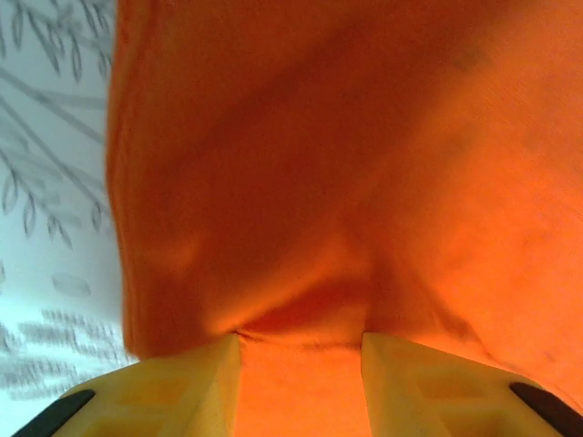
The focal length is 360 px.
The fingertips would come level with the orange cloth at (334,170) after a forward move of 0.5 centimeters.
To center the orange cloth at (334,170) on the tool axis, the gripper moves 0.7 centimeters right and 4.7 centimeters up.
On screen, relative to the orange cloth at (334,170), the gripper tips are lower.
